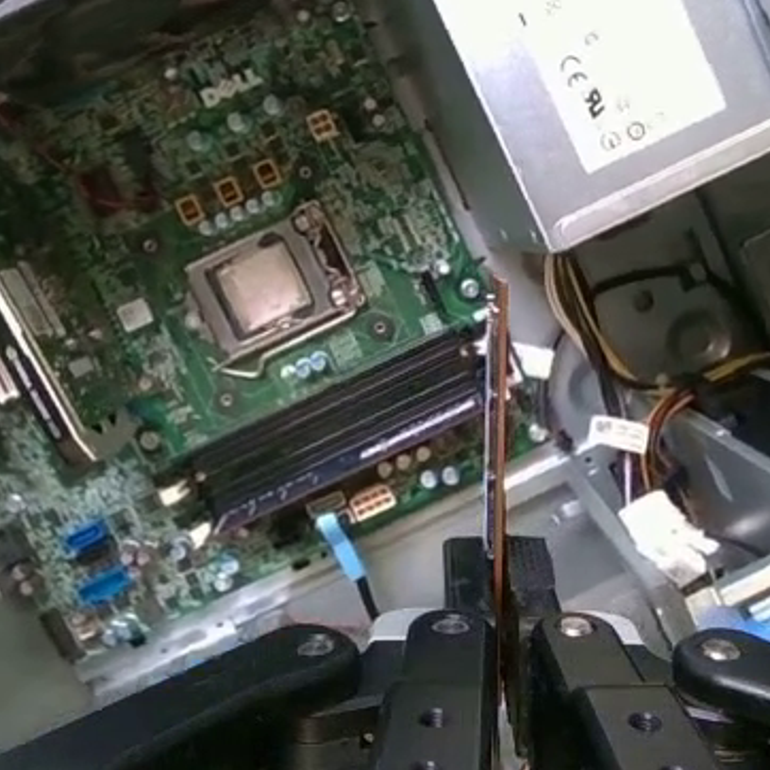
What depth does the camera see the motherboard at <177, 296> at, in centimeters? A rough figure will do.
Approx. 37 cm
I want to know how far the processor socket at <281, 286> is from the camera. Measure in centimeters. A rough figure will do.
Approx. 37 cm
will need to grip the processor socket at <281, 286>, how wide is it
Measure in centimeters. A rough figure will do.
Approx. 7 cm
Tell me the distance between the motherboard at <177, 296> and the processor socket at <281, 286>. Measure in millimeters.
Approx. 47 mm
